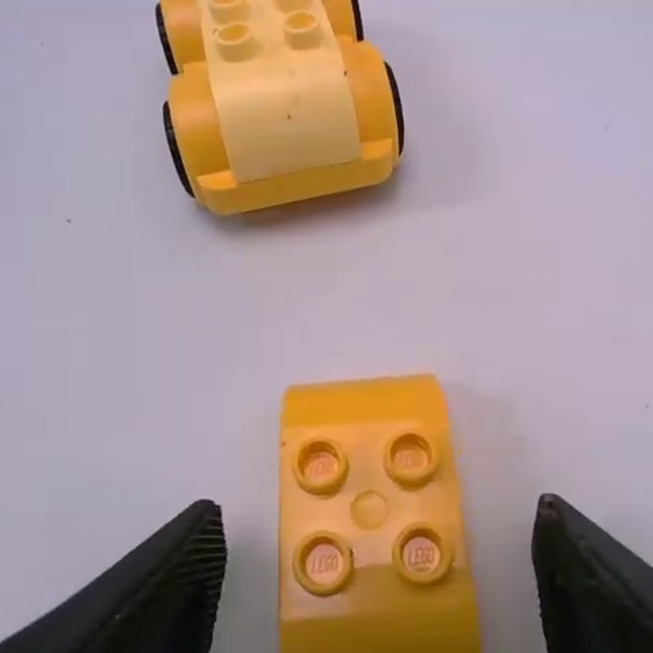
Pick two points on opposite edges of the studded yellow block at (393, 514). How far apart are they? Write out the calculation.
Real size ≈ 3.0 cm
Edge pixels: (280, 514), (460, 514)
Apparent size = 460 - 280 = 180 px
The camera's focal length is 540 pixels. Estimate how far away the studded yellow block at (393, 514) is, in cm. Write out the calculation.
Distance = focal length · real size / apparent size = 540 · 3.0 / 180 = 9.0 cm
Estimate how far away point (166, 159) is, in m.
0.17
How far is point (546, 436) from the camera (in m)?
0.12
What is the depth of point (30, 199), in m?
0.16
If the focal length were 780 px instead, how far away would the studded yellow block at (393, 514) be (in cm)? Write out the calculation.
Distance = focal length · real size / apparent size = 780 · 3.0 / 180 = 13.0 cm
